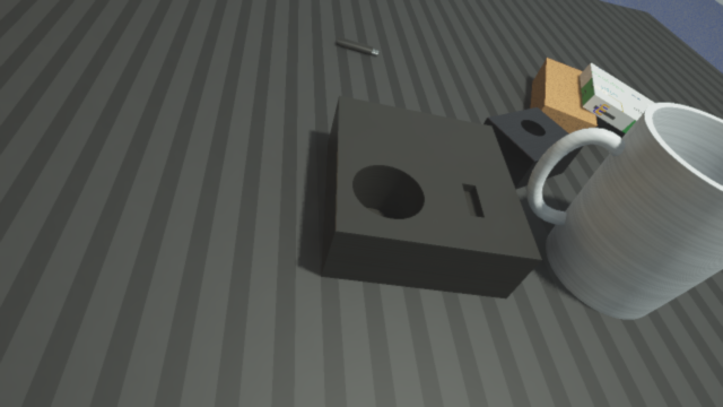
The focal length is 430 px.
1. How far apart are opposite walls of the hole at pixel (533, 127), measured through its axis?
2.3 cm
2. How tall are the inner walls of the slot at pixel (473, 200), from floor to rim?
0.7 cm
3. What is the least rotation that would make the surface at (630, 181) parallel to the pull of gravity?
1°
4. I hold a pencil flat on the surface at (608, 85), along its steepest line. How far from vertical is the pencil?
80°
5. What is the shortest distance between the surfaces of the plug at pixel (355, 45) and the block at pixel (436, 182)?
15.8 cm
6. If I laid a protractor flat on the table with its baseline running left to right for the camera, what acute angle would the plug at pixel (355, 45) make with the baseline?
7°
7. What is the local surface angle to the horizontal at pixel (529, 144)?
0°
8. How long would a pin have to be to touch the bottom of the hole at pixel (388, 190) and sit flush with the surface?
4.1 cm
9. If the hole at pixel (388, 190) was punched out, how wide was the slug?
4.6 cm
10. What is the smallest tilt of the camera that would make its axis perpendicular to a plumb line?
45°
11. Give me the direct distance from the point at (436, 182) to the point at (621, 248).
11.8 cm
